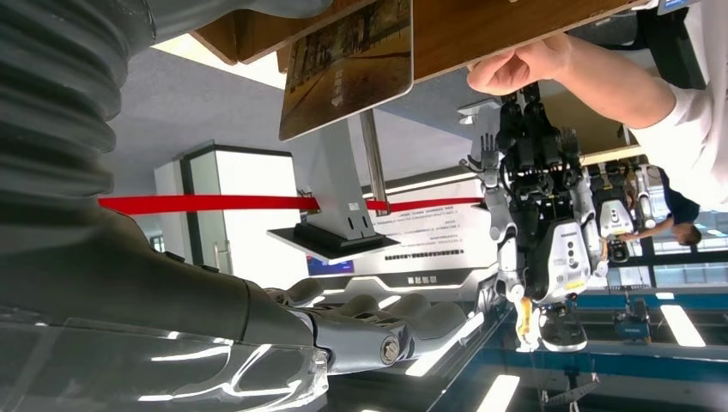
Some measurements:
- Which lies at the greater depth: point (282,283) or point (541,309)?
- point (282,283)
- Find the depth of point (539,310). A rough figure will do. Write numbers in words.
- one hundred ninety-three centimetres
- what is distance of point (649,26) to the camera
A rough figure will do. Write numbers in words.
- eighty-nine centimetres
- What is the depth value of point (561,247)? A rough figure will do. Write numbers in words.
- one hundred eighty-one centimetres
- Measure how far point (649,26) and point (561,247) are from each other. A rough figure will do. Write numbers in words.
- one hundred fourteen centimetres
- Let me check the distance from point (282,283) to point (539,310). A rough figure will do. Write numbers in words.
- two hundred thirty-eight centimetres
